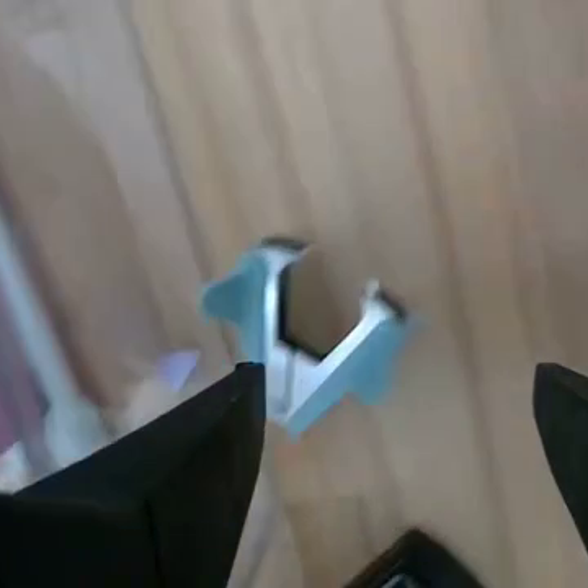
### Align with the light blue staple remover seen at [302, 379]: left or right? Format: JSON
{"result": "left"}

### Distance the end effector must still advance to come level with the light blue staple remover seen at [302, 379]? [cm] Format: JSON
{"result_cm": 2.8}

